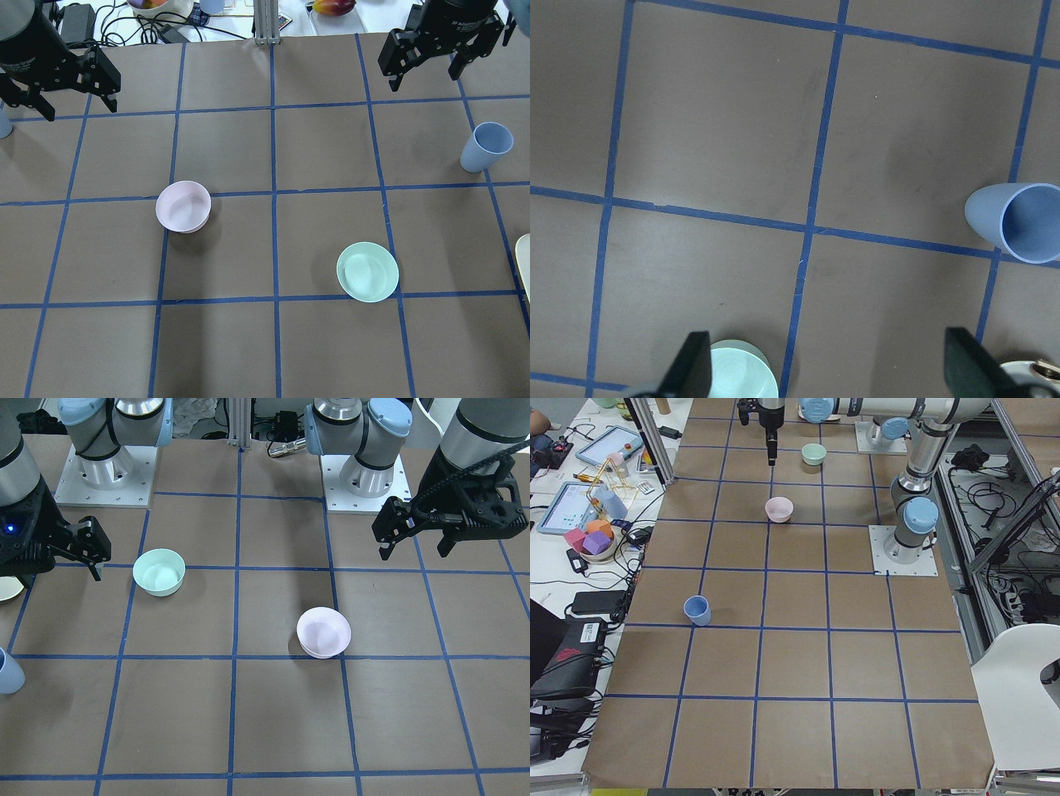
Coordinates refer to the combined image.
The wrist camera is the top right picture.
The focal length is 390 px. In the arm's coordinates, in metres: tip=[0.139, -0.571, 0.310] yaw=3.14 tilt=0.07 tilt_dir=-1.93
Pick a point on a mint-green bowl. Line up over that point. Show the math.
Mint-green bowl: pixel (741, 368)
Where the gripper would land: (801, 233)
Offset right in the picture ≈ -0.080 m
Offset up in the picture ≈ -0.172 m
Picture right, in the arm's axes = (cos(yaw), sin(yaw)) = (cos(3.14), sin(3.14)) = (-1.000, 0.002)
Picture up, in the arm's axes = (-sin(yaw), cos(yaw)) = (-0.002, -1.000)
Move = offset right * picture right + offset up * picture up = -0.080 * (-1.000, 0.002) + (-0.172) * (-0.002, -1.000) = (0.080, 0.172) m
Goal = tip + move = (0.139, -0.571) + (0.080, 0.172) = (0.219, -0.399) m
Distance to move = sqrt(0.080^2 + 0.172^2) = 0.190 m
Lined up before the move (within 0.02 m)? 0.190 >= 0.02, so no
